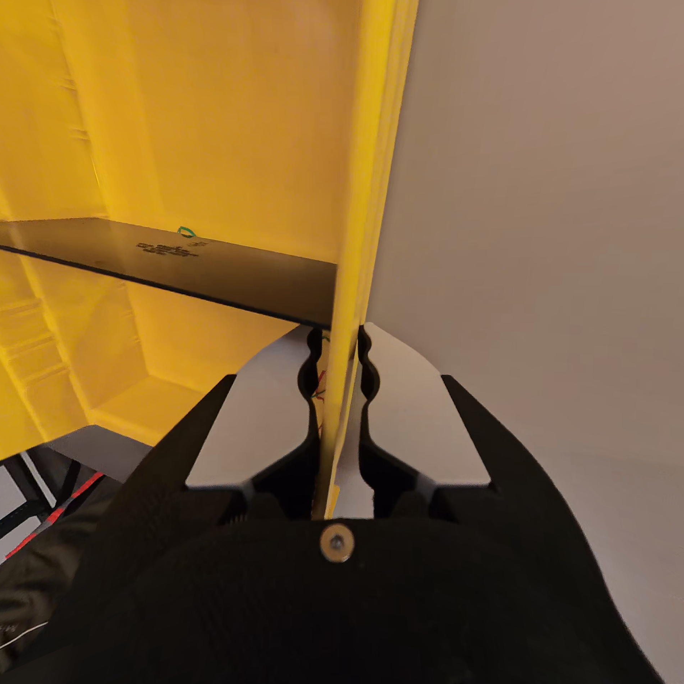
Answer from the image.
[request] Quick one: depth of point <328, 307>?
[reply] It's 0.103 m away.
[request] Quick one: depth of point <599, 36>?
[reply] It's 0.097 m away.
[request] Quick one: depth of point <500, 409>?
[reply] It's 0.167 m away.
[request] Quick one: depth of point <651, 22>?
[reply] It's 0.092 m away.
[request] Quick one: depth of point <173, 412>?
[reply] It's 0.221 m away.
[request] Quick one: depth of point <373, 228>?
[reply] It's 0.112 m away.
